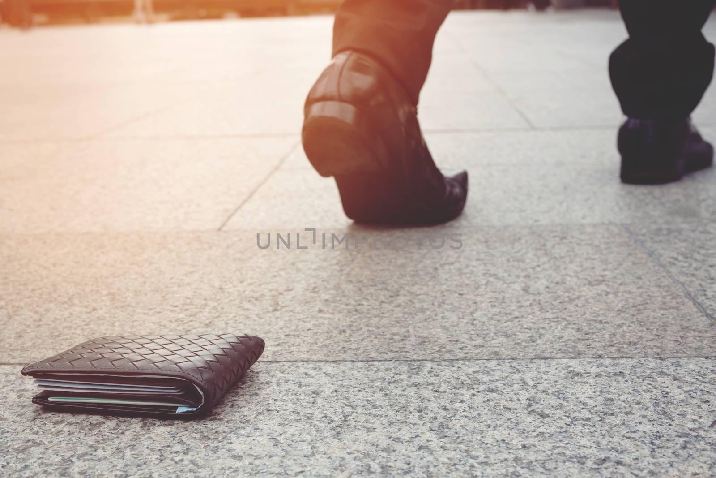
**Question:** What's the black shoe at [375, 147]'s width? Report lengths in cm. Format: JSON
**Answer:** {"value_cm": 11.9}

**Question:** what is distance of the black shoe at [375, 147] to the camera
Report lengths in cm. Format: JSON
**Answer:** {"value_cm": 111.2}

